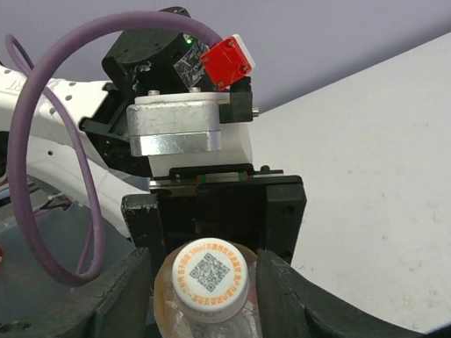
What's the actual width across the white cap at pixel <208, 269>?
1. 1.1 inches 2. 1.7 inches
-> 1.
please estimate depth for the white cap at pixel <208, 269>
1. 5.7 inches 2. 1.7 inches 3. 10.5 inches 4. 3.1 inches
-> 1.
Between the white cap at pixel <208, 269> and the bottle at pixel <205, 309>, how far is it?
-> 0.6 inches
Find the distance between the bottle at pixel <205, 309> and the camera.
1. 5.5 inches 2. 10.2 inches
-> 1.
